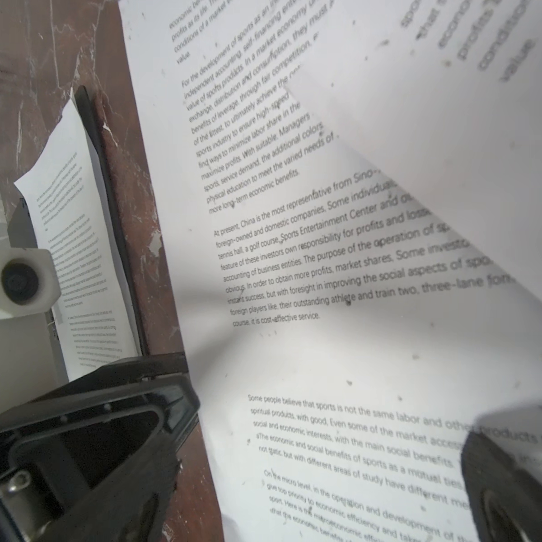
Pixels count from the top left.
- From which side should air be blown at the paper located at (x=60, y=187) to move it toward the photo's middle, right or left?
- left
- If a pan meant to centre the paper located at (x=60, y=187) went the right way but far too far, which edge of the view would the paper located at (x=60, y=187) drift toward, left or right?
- right
